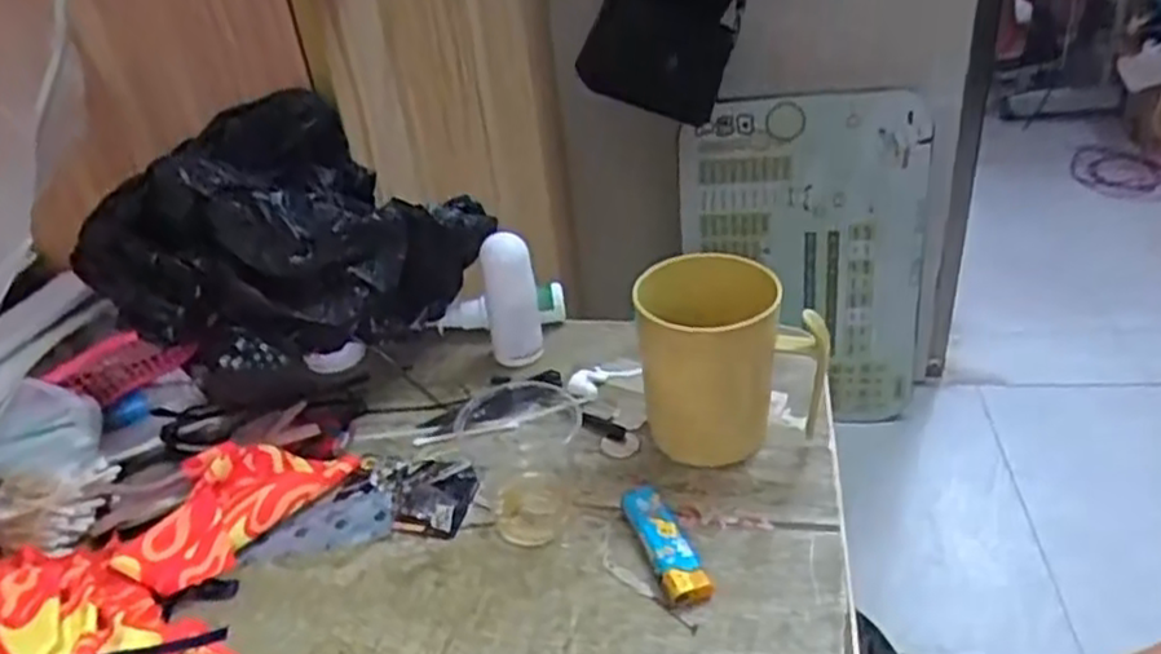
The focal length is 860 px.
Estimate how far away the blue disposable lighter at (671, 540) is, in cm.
47.2
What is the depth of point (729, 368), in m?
0.479
